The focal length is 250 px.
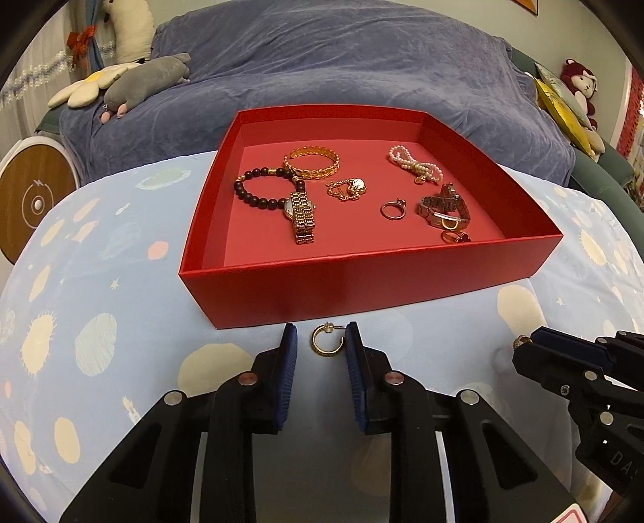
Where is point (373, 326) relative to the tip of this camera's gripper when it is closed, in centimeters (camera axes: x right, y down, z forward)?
(2.7, -0.4, 0.1)

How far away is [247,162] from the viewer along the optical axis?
0.241 m

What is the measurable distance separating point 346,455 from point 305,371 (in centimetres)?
4.7

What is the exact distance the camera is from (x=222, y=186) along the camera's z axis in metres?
0.165

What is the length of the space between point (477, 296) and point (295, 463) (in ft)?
0.481

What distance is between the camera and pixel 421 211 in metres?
0.191

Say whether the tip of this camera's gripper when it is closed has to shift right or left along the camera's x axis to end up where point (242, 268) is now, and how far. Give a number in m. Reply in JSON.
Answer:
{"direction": "left", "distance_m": 0.030}

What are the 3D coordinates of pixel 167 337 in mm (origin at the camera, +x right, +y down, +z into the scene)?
(-91, 39, 121)

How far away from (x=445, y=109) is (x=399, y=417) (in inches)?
33.47

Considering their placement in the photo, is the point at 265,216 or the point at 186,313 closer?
the point at 186,313

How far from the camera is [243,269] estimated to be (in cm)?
9.1

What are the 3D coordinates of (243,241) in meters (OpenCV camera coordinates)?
(-0.056, -0.021, 0.167)

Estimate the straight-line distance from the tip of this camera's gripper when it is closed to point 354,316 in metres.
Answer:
0.021

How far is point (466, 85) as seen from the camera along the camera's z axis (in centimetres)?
73.7

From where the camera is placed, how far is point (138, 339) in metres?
0.117

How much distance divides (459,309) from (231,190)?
195 mm

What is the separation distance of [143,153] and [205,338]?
85.2 centimetres

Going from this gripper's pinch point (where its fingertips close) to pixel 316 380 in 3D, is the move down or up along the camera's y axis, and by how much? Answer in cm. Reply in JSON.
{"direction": "down", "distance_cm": 1.8}

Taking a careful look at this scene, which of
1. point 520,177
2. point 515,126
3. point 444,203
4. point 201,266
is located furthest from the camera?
point 515,126

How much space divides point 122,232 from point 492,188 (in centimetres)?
35.1

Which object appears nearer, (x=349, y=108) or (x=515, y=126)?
(x=349, y=108)

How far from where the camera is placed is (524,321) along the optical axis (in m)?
0.131

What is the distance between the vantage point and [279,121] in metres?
0.251

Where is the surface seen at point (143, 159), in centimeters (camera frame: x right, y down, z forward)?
(-61.6, -38.1, 62.4)

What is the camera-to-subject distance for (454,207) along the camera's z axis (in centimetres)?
18.5

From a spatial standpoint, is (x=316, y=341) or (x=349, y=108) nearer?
(x=316, y=341)

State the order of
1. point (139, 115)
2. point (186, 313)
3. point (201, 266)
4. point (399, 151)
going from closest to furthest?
point (201, 266), point (186, 313), point (399, 151), point (139, 115)
